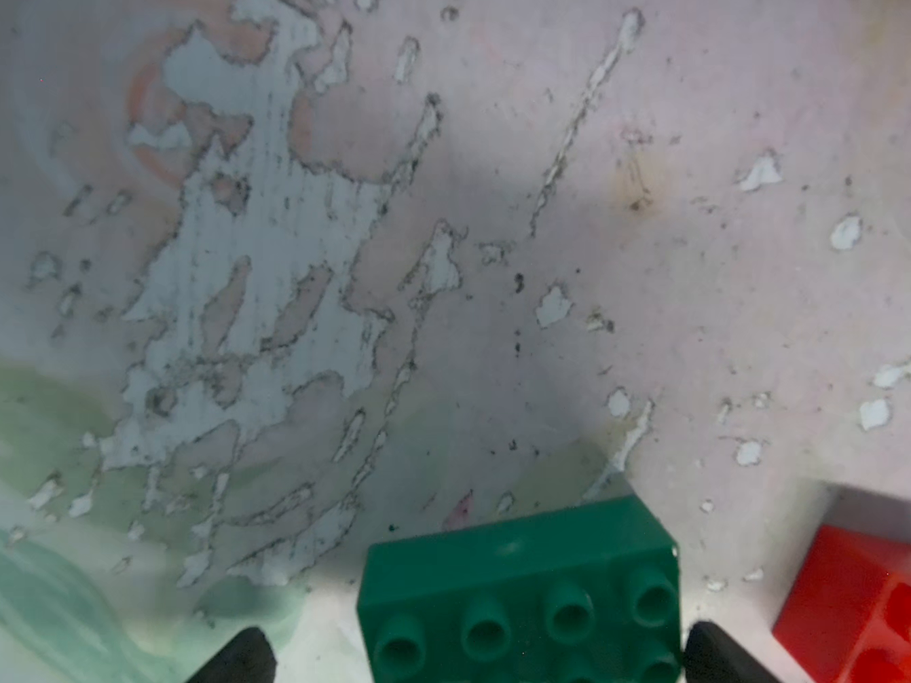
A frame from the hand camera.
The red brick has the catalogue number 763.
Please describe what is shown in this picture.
The picture shows a green toy brick between two dark gripper tips and part of a red toy brick, both resting on a pale, worn surface with peeling patches and faded coloured patterns.
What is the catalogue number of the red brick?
The catalogue number of the red brick is 763.
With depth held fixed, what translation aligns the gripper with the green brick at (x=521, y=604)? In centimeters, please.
right: 0.8; up: 1.3
